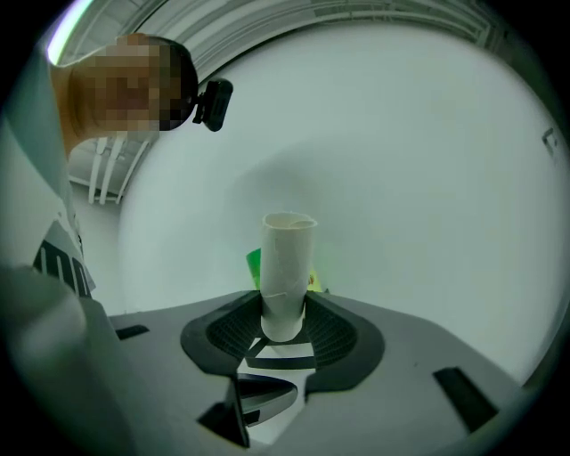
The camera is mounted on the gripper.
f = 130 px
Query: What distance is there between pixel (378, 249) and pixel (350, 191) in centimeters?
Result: 11.1 cm
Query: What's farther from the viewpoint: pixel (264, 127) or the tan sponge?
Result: Not visible
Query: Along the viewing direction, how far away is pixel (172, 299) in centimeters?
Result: 34.7 cm
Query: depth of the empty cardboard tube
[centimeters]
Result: 9.0 cm
